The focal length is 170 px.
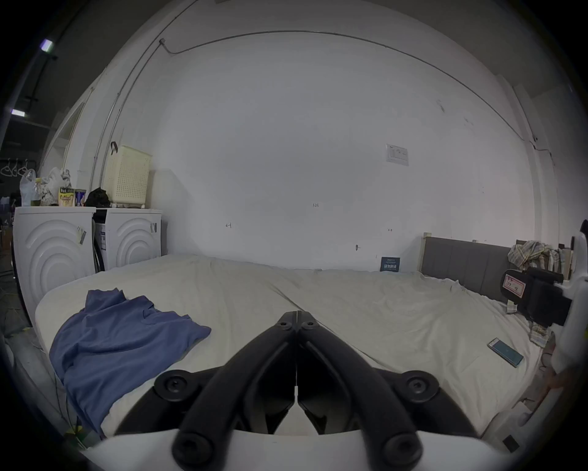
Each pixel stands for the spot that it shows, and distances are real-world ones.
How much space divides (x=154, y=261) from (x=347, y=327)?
1.132 meters

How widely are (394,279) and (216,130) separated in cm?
178.3

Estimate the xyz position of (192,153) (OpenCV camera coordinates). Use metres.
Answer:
(-0.891, -0.721, 1.247)

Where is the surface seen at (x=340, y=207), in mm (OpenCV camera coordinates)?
(336, -207, 1243)

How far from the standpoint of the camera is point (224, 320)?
457 mm

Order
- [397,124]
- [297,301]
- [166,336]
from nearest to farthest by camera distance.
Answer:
[166,336] → [297,301] → [397,124]

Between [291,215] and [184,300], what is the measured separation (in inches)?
35.78

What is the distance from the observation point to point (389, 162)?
120.3 cm

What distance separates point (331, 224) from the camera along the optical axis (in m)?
1.252

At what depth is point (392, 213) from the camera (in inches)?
48.48

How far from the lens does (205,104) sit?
1208mm

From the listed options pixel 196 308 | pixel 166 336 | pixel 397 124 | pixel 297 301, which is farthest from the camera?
pixel 397 124

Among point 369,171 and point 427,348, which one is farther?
point 369,171

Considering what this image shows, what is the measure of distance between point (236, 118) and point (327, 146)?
0.803 meters

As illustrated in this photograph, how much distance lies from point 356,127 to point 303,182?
2.183 feet

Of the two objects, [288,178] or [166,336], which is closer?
[166,336]

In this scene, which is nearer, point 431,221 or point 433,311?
point 433,311

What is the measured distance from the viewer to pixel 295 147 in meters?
1.226

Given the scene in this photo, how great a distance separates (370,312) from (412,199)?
110.7 centimetres

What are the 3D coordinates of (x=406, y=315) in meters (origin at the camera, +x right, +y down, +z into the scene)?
(0.429, 0.303, 0.533)

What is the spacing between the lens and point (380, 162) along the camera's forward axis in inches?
47.51

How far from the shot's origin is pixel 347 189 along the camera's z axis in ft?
4.044

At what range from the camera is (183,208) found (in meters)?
1.280
